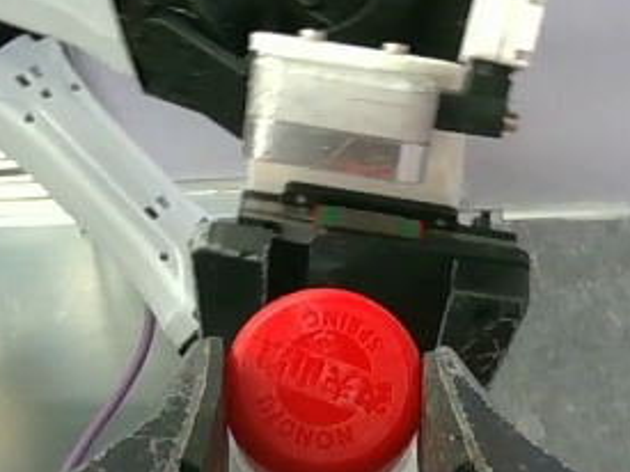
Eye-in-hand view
How far is the surface at [376, 74] from me, looking through this camera? Roughly is fine. Answer in a sentence.
Answer:
It's 20 cm away.
I wonder if the surface at [177, 312] is further away from the camera than the surface at [280, 14]. Answer yes or no.
Answer:
yes
hey which is further back, the surface at [562, 292] or the surface at [422, 92]
Answer in a sentence.
Answer:
I think the surface at [562, 292].
How far apart are the surface at [177, 312] and the surface at [376, 74] in real space, point to point? Roughly is fine. Answer in a sentence.
Answer:
They're about 33 cm apart.
Say the depth of the surface at [319, 90]. Roughly is fine. Tell me briefly.
Answer:
Around 20 cm.
